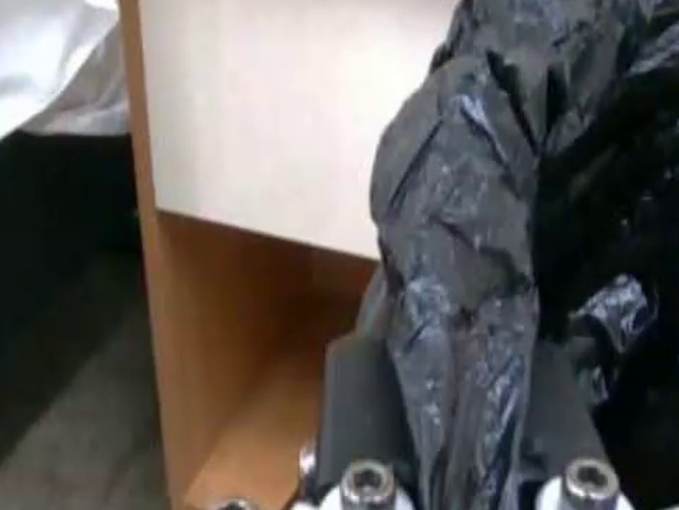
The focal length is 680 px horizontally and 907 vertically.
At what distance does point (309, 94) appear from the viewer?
16.15 inches

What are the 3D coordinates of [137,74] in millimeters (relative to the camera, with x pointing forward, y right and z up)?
(451, -129, 86)

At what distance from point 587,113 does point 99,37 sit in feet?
1.028

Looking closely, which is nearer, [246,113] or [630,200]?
[630,200]

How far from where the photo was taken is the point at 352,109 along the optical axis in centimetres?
40.4

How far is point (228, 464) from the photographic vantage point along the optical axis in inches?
24.07

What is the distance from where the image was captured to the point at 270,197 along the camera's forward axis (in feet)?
1.466

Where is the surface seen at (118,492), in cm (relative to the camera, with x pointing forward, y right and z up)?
(68.0, -22.2, -17.9)

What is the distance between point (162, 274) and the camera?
0.506 metres

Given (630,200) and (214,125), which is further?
(214,125)

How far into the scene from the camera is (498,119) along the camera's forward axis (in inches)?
5.34

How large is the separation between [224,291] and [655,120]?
0.470 meters

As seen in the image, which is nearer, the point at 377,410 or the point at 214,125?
the point at 377,410

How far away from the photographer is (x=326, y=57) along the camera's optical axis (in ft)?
1.308

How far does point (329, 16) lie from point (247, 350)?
0.326 meters

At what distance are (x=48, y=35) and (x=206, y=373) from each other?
0.897ft

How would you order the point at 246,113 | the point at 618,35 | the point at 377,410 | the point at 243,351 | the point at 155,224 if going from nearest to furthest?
1. the point at 377,410
2. the point at 618,35
3. the point at 246,113
4. the point at 155,224
5. the point at 243,351

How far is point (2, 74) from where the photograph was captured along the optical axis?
357mm

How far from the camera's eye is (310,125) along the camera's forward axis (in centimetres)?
41.8

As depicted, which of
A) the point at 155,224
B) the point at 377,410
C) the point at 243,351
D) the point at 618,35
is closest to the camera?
the point at 377,410

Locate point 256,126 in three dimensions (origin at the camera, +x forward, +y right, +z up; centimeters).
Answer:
(43.1, -5.1, 5.9)

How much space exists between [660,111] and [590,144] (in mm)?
21

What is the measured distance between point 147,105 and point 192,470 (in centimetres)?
25.0
